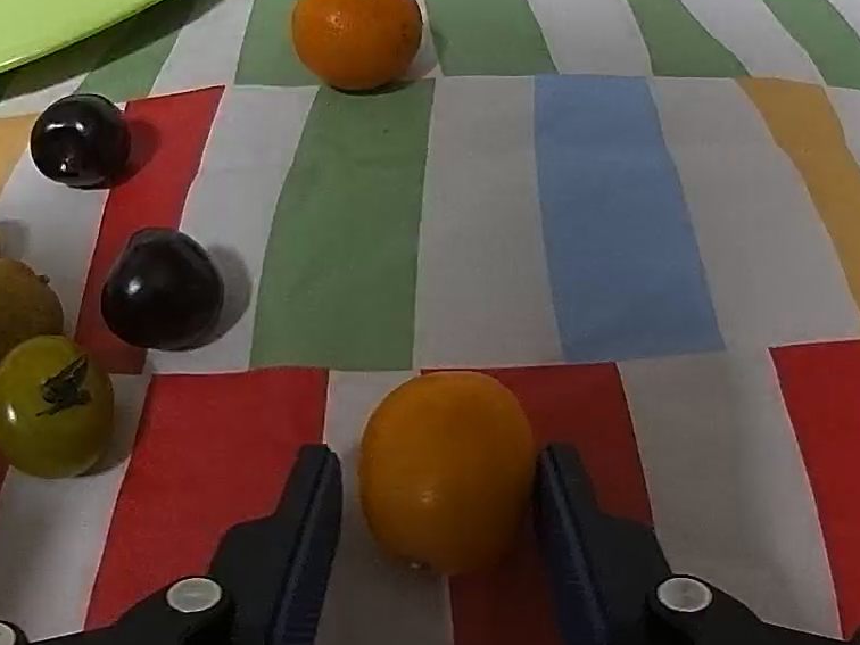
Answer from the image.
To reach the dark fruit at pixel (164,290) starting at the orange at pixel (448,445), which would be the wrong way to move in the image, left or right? right
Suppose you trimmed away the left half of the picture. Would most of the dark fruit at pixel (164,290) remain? no
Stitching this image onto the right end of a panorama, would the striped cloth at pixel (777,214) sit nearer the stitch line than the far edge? no
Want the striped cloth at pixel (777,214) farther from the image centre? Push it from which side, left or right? left
